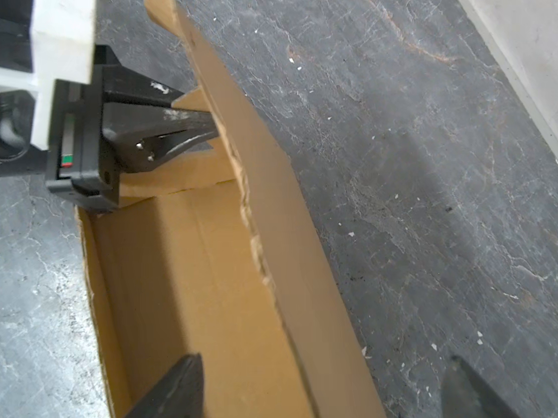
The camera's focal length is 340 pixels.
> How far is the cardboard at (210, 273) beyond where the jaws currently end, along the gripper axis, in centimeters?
19.8 cm or so.
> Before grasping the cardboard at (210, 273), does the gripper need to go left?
Yes
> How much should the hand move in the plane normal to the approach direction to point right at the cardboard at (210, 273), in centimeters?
Move the gripper 10.8 cm left and 13.9 cm down.
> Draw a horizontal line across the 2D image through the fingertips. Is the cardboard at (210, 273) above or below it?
In the 2D image, the cardboard at (210, 273) is above the fingertips.
